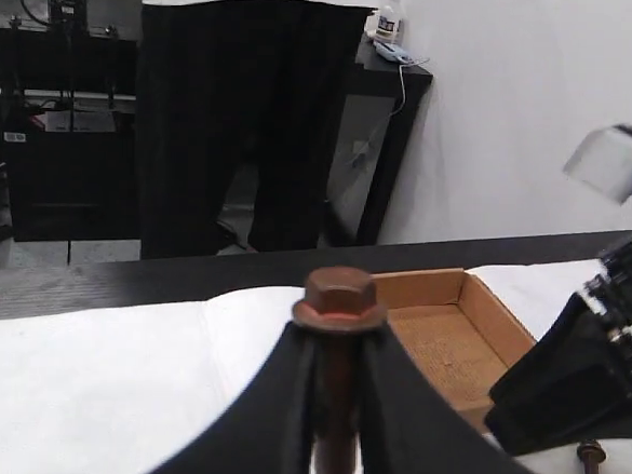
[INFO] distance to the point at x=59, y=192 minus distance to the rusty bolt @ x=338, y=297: 144.2 centimeters
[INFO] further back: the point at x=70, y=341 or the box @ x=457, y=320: the box @ x=457, y=320
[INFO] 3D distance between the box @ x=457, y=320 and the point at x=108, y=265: 35.1 centimeters
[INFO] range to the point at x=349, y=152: 177.6 centimeters
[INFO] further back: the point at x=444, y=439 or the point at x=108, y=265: the point at x=108, y=265
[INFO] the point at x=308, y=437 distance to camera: 9.4 centimeters
